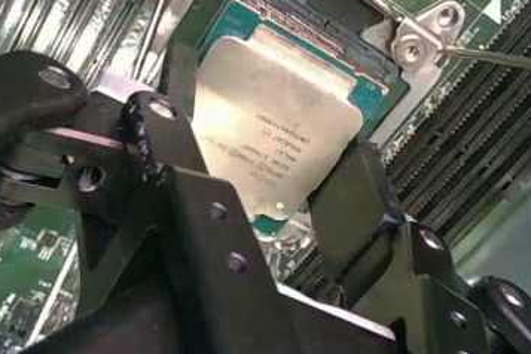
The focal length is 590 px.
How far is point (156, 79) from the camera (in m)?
0.168
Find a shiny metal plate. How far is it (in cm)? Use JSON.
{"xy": [277, 121], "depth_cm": 14.4}
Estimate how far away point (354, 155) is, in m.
0.145
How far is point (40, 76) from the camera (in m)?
0.102
